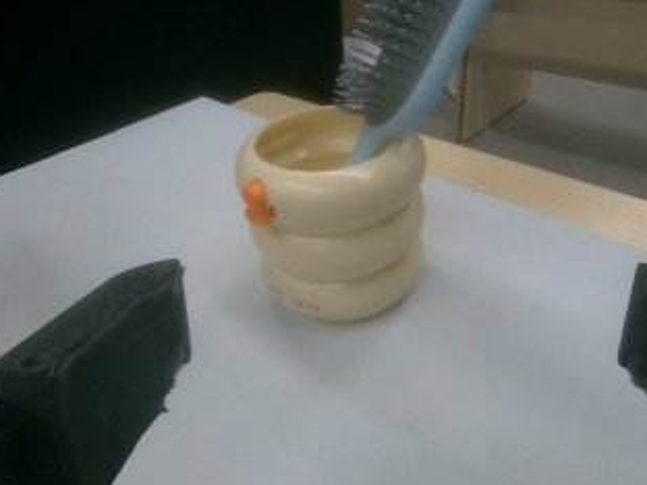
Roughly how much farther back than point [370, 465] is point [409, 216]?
About 0.038 m
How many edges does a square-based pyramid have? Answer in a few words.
Eight edges
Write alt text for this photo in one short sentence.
A hairbrush leans in a cream, ringed cup with an orange beak-like bump.
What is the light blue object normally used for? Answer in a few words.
Brushing hair
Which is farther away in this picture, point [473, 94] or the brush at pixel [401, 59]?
Point [473, 94]
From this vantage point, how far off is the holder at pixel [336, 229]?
About 0.223 m
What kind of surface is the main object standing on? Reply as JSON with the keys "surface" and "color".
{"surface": "flat tabletop", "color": "white"}
